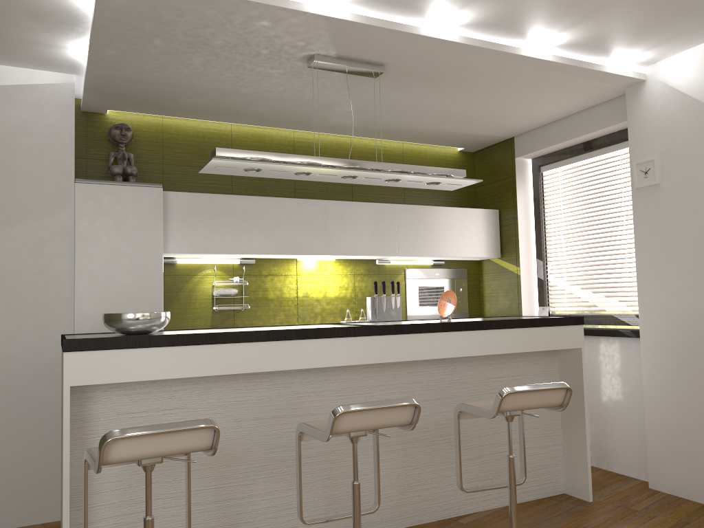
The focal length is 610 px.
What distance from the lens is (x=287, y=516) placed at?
10.2 feet

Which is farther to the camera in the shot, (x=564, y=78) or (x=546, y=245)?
(x=546, y=245)

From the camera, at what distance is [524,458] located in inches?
126

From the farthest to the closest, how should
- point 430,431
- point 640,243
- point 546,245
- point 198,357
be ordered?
point 546,245
point 640,243
point 430,431
point 198,357

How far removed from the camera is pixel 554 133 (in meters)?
4.90

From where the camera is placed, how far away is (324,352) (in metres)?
3.03

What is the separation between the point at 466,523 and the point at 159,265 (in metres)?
2.47

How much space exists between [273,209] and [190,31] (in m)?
1.64

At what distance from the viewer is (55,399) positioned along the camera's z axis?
3696 millimetres

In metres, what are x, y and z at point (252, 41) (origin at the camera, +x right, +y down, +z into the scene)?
(-0.53, -1.19, 3.27)

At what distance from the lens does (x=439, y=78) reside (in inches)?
153

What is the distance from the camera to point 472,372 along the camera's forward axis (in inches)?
144

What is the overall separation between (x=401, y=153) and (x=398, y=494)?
308cm

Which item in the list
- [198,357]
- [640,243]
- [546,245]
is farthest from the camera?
[546,245]

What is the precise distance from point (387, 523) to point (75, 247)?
2.50 m

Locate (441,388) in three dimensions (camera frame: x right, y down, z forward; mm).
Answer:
(520, 725, 3562)

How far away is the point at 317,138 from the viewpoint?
5.11 metres

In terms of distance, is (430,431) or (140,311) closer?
(430,431)

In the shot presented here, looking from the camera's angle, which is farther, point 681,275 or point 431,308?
point 431,308

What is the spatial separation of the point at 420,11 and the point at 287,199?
1853 millimetres

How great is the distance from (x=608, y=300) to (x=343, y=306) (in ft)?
6.83

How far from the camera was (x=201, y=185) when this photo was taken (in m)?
4.65

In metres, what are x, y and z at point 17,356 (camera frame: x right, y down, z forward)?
(-1.99, 0.55, 3.62)
